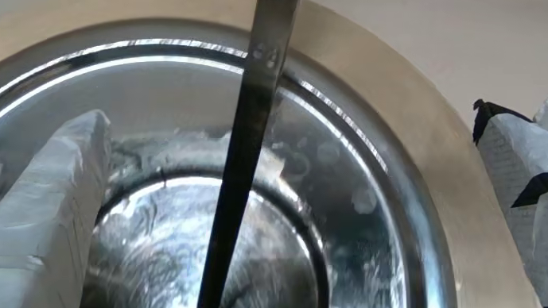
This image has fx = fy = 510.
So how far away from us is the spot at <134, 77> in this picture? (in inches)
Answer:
Approximately 9.1 inches
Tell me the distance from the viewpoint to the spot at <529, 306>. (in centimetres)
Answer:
Approximately 22.1 centimetres
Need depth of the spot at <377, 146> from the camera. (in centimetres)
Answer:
Approximately 23.0 centimetres
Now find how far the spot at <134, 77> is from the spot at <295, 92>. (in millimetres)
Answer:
Approximately 73 millimetres
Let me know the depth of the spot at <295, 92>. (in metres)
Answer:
Approximately 0.233 metres
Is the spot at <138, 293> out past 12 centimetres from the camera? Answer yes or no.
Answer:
Yes
